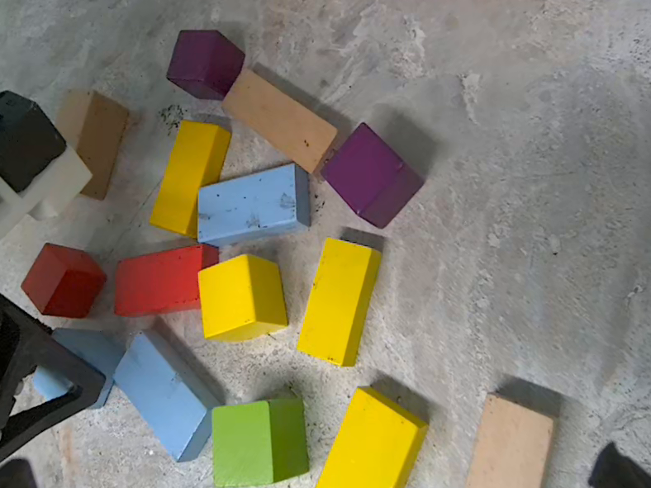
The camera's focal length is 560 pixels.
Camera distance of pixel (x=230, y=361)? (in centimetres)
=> Maybe 28.8 centimeters.
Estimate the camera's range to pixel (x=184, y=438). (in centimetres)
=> I'd say 27.4 centimeters.
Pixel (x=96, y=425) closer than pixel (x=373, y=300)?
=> No
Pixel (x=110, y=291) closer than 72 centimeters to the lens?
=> Yes
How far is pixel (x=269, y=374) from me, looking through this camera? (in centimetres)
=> Depth: 27.8 centimeters.
